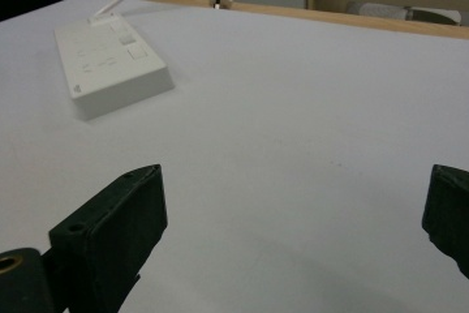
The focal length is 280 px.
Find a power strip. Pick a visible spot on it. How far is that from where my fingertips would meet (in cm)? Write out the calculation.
Where the fingertips would meet: pixel (290, 178), depth ≈ 11.2 cm
Power strip: pixel (115, 69), depth ≈ 26.5 cm
Forward = object depth - fingertip depth = 26.5 - 11.2 = 15.3 cm
Right of the fingertips ≈ -15.2 cm
Down from the fingertips ≈ -9.1 cm
Straight-line distance = sqrt(forward^2 + right^2 + down^2) = sqrt(15.3^2 + (-15.2)^2 + (-9.1)^2) = 23.4 cm
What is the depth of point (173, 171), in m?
0.200
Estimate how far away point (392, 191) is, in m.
0.174
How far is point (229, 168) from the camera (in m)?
0.198
